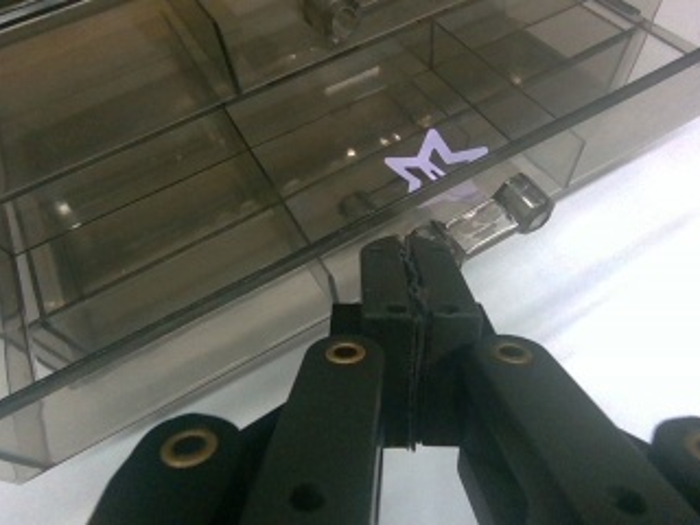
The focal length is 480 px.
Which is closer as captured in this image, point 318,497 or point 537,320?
point 318,497

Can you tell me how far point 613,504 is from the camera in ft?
0.156

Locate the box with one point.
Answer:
[165,219]

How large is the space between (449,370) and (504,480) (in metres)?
0.019

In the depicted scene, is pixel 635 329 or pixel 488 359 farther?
pixel 635 329

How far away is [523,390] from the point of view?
0.211 ft

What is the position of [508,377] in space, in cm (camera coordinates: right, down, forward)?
(2.3, 1.6, 6.7)

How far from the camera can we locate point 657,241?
0.526ft

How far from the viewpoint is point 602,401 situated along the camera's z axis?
0.136m

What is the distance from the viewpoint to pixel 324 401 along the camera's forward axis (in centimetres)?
6.3

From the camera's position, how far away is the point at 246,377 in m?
0.145

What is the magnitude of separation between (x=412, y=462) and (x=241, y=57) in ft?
0.369

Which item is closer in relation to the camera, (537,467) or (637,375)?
(537,467)

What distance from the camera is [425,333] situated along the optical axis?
0.078 metres

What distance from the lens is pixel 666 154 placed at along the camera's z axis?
0.179 meters

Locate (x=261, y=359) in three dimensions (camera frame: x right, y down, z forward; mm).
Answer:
(-27, 30, 147)

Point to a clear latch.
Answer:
(499, 208)

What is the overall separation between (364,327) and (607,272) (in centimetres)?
11.5

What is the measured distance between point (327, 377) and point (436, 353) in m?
0.020
